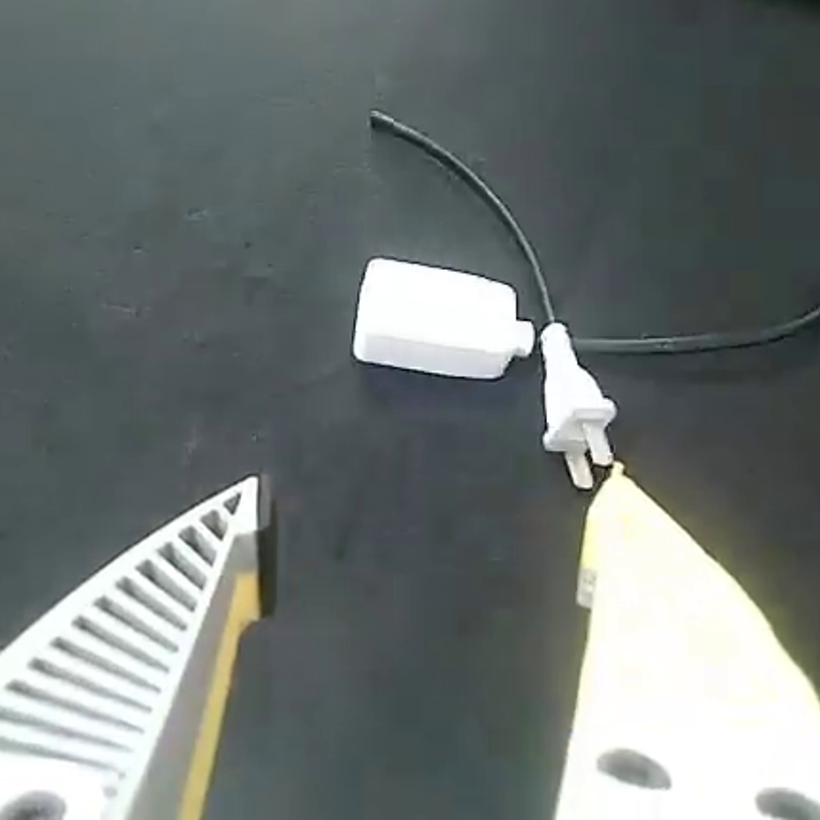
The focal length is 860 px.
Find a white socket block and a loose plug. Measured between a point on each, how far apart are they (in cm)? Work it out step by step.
White socket block: at (438, 322), depth ≈ 26.7 cm
Loose plug: at (576, 425), depth ≈ 25.5 cm
Offset across the image ≈ 5.0 cm
Depth offset = 26.7 − 25.5 = 1.2 cm
Total distance = √(offset across the image² + depth offset²) = √(5.0² + 1.2²) = 5.1 cm
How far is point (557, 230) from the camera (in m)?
0.32
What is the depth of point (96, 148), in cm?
33.9
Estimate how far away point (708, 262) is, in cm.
31.0
